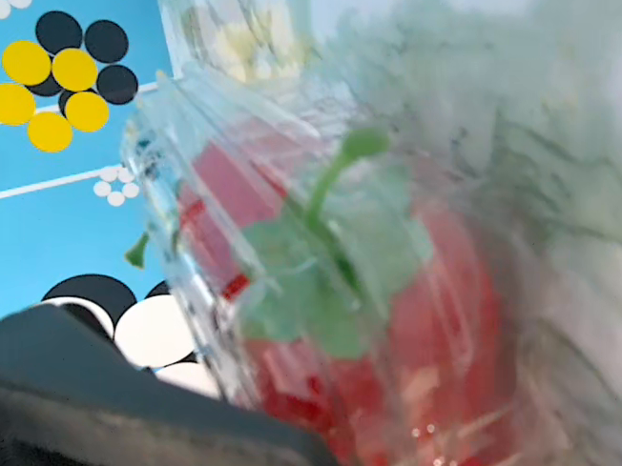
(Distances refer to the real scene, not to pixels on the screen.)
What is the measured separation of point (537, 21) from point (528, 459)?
2.49 inches

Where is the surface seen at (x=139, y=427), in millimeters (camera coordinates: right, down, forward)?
(-18, 20, 72)

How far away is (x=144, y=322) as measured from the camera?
60.5 cm

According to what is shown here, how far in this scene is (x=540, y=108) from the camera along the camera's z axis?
8.0 cm

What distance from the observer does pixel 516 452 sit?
0.322 feet

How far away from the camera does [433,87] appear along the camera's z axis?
10.4 cm

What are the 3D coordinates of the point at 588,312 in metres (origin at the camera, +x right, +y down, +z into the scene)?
(0.036, 0.010, 0.078)

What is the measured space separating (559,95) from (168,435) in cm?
5.8

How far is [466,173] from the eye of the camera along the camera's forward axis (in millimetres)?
100

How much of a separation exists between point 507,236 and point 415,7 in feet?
0.126

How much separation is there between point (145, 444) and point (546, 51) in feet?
0.209

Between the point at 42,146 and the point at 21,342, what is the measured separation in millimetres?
431

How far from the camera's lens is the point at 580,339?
0.081 meters

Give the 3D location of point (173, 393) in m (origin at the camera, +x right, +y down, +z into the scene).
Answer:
(-0.015, 0.017, 0.072)

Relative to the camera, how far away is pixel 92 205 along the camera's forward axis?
20.99 inches

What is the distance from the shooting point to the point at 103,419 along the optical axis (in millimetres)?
76

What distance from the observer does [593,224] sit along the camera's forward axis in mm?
74
